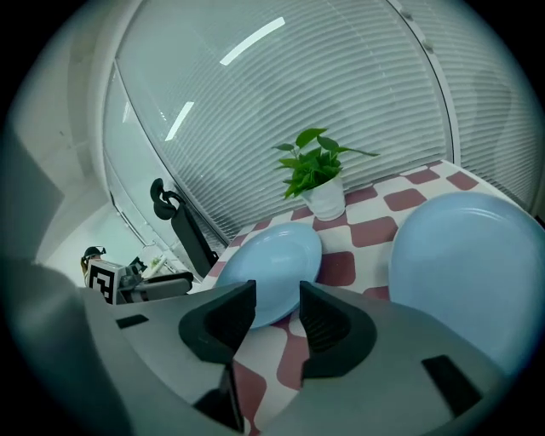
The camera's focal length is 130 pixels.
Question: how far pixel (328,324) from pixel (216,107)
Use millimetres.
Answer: Roughly 571 millimetres.

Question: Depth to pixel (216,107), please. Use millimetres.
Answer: It's 340 millimetres away.

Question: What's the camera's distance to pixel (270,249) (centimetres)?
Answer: 31.9 centimetres or so.

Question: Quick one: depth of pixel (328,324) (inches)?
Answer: I'd say 2.4 inches.

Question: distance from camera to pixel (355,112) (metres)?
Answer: Roughly 0.250 metres.

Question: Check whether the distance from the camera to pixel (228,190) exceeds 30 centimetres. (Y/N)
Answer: Y

